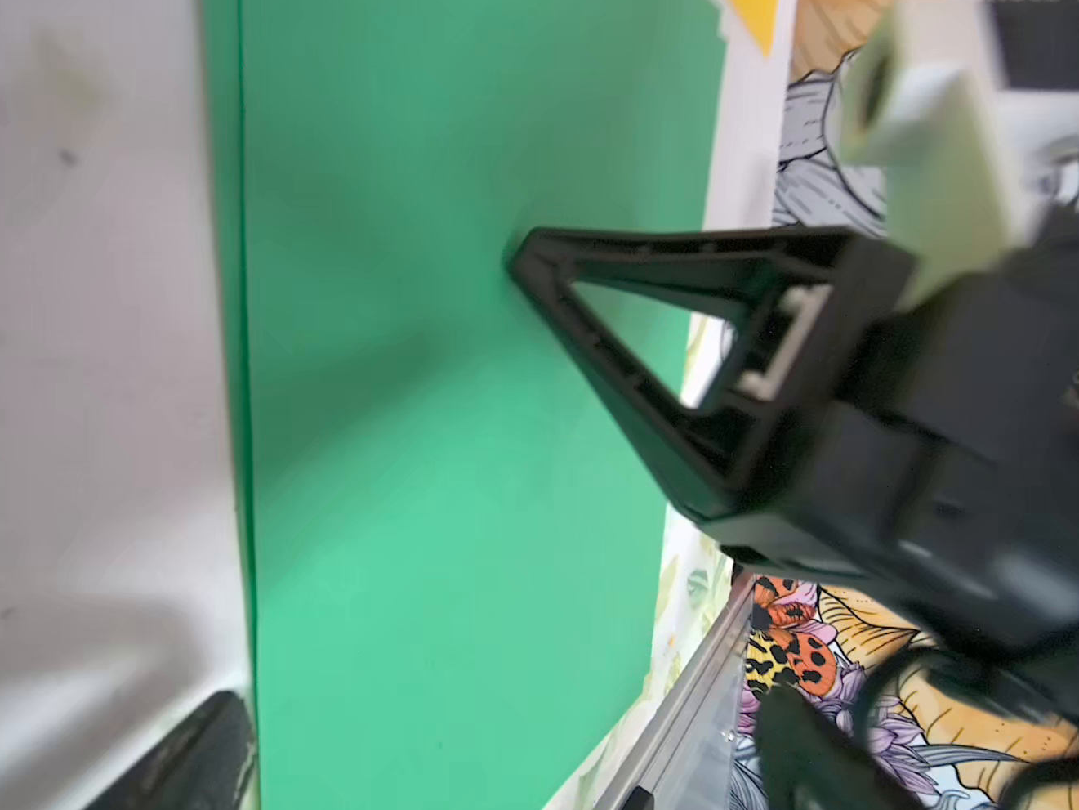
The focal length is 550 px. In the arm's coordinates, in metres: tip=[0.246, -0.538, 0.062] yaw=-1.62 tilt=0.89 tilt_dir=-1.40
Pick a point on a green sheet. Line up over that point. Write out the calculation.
Green sheet: pixel (459, 92)
Going straight down, the gripper lands at: (343, 605)
Error right in the picture ≈ 0.043 m
Error up in the picture ≈ 0.106 m
Picture right, in the arm's axes = (cos(yaw), sin(yaw)) = (cos(-1.62), sin(-1.62)) = (-0.049, -0.999)
Picture up, in the arm's axes = (-sin(yaw), cos(yaw)) = (0.999, -0.049)
Move = error right × picture right + error up × picture up = 0.043 × (-0.049, -0.999) + 0.106 × (0.999, -0.049) = (0.104, -0.048) m
New position = tip + move = (0.246, -0.538) + (0.104, -0.048) = (0.350, -0.586) m
Distance to move = √(0.104² + (-0.048)²) = 0.115 m
Lined up before moving (within 0.02 m)? 0.115 ≥ 0.02, so no
